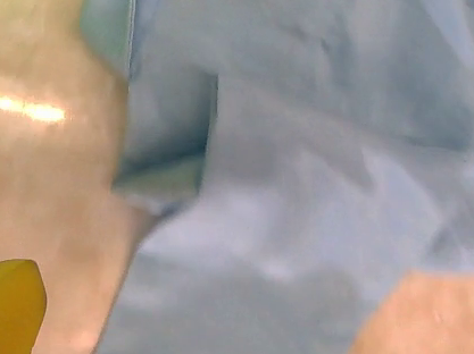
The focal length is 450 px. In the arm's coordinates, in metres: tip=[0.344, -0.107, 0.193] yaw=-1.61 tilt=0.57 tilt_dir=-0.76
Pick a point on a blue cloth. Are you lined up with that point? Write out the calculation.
Blue cloth: at (369, 43)
Spot straight below the gripper: (151, 176)
Error right in the picture ≈ 0.134 m
Error up in the picture ≈ 0.077 m
Picture right, in the arm's axes = (cos(yaw), sin(yaw)) = (cos(-1.61), sin(-1.61)) = (-0.039, -0.999)
Picture up, in the arm's axes = (-sin(yaw), cos(yaw)) = (0.999, -0.039)
Move = error right × picture right + error up × picture up = 0.134 × (-0.039, -0.999) + 0.077 × (0.999, -0.039) = (0.072, -0.137) m
Goal = tip + move = (0.344, -0.107) + (0.072, -0.137) = (0.416, -0.244) m
Distance to move = √(0.072² + (-0.137)²) = 0.155 m
Lined up (within 0.02 m)? 0.155 ≥ 0.02, so no
